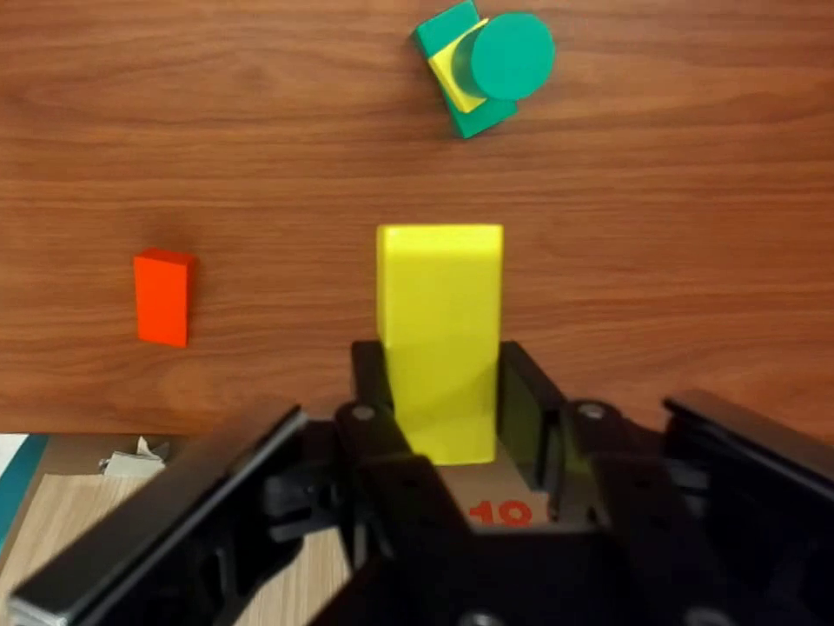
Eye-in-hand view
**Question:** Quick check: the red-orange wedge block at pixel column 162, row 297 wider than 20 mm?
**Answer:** Yep

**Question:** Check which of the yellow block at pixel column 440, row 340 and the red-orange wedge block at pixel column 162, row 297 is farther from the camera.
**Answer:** The red-orange wedge block is the more distant one.

